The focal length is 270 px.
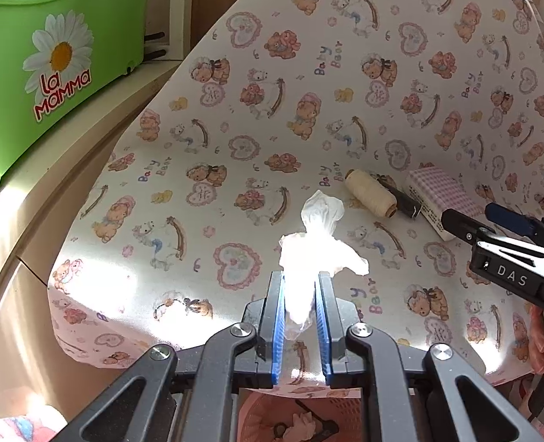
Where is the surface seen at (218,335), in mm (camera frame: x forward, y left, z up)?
(79, 18, -37)

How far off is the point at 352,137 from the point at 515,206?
0.266 m

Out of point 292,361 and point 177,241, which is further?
point 177,241

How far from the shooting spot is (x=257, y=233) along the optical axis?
0.644 ft

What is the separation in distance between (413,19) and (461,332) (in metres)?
0.283

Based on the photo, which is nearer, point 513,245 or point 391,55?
point 513,245

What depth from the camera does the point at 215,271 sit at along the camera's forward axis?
0.566ft

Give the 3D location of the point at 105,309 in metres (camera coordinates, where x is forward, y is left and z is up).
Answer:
(0.143, 0.111, -0.058)

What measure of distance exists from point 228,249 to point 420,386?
14.8 centimetres

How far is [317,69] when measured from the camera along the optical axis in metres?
0.226

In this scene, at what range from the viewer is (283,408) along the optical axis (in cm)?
43.5

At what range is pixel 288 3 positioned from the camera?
18.0cm

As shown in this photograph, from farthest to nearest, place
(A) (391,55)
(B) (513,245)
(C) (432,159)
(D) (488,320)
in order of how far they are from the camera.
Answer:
(C) (432,159) > (A) (391,55) > (D) (488,320) > (B) (513,245)

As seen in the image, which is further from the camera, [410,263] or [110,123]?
[110,123]

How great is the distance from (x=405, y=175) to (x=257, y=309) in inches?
9.31

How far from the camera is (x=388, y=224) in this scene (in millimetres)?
214

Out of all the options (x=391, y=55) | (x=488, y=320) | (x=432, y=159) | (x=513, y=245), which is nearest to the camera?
(x=513, y=245)

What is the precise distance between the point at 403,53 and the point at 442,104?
73 millimetres

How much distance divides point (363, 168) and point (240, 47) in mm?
173

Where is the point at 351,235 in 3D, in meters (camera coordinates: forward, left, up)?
(0.201, -0.062, -0.012)

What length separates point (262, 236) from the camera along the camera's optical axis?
195 millimetres

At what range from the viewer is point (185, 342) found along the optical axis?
0.457 ft

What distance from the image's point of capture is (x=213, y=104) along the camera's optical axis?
0.812 ft
